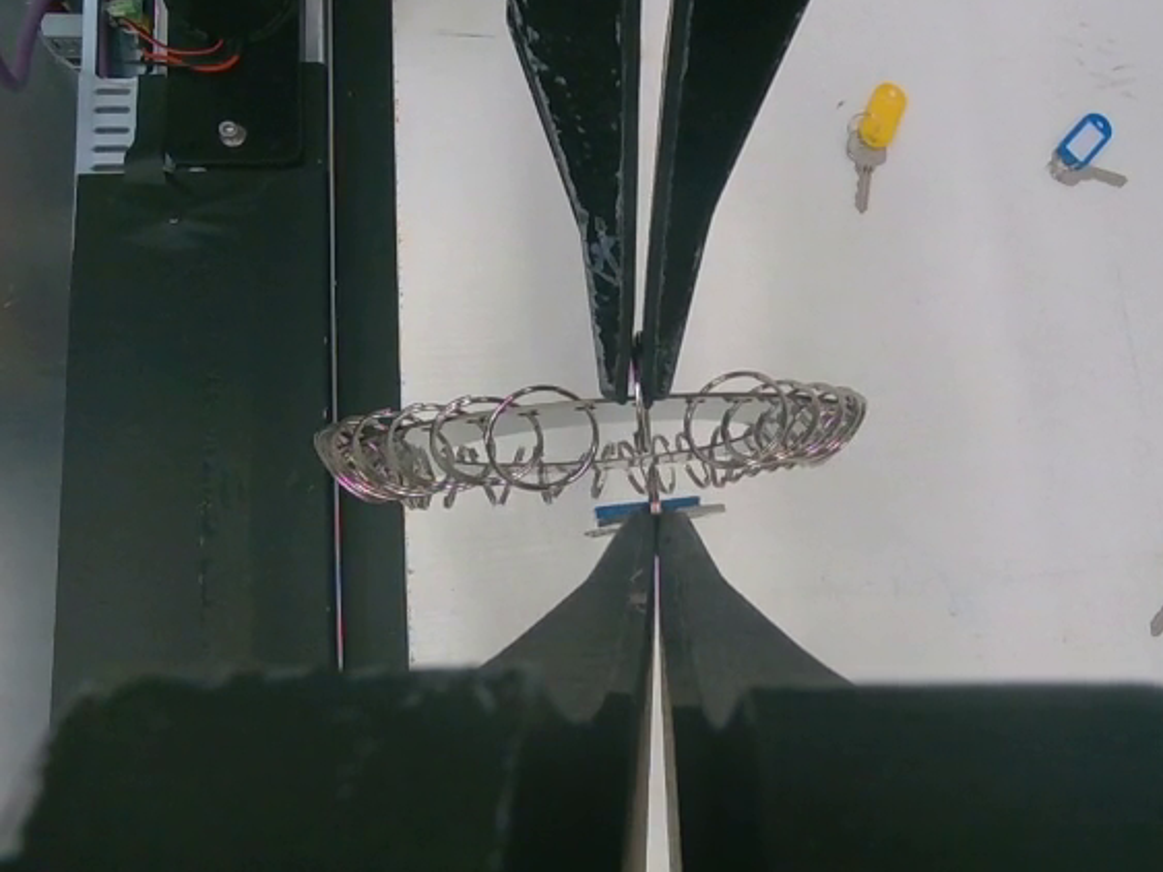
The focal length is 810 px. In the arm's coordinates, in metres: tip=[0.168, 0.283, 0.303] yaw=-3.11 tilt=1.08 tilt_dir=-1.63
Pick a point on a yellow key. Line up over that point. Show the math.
Yellow key: at (889, 102)
Where the gripper would land: (578, 572)
Offset right in the image ~ 0.187 m
Offset up in the image ~ 0.286 m
Image right, in the arm's axes = (cos(yaw), sin(yaw)) = (cos(-3.11), sin(-3.11)) = (-1.000, -0.032)
Image up, in the arm's axes = (-sin(yaw), cos(yaw)) = (0.032, -1.000)
Move = offset right * image right + offset up * image up = 0.187 * (-1.000, -0.032) + 0.286 * (0.032, -1.000) = (-0.178, -0.292) m
Target = tip + move = (0.168, 0.283) + (-0.178, -0.292) = (-0.010, -0.009) m
Length of the move = sqrt((-0.178)**2 + (-0.292)**2) = 0.342 m
Lined up to begin with (within 0.02 m)? 0.342 >= 0.02, so no
